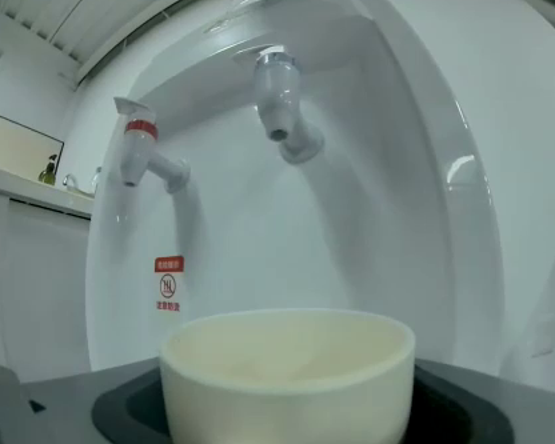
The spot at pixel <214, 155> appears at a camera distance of 15 cm.
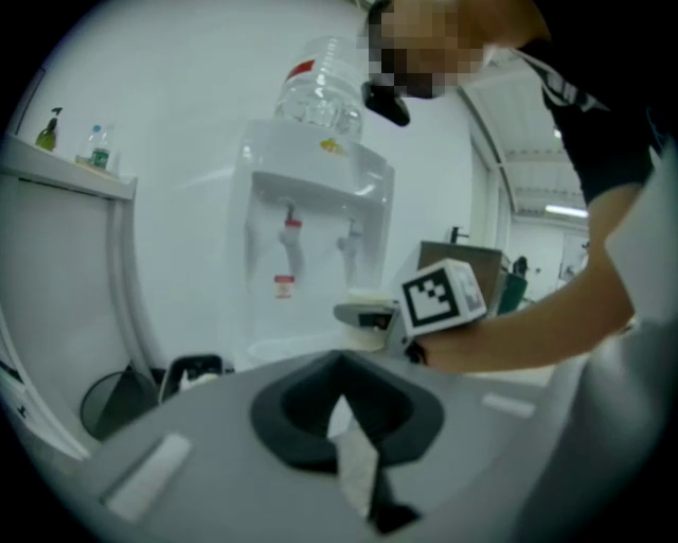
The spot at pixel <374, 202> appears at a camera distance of 29 cm.
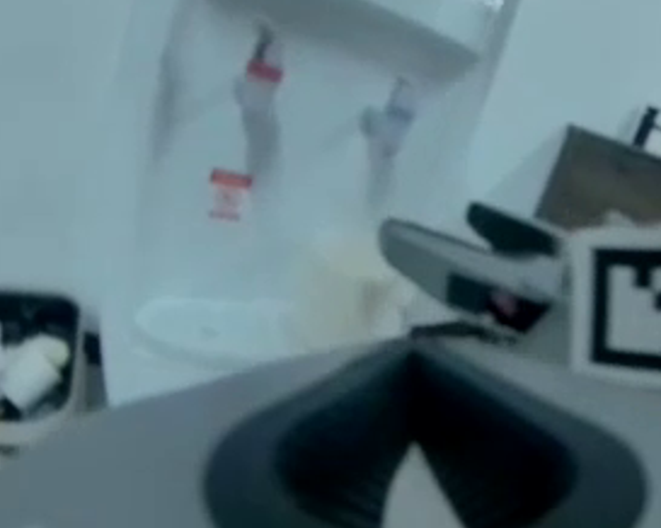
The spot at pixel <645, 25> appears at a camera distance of 70 cm.
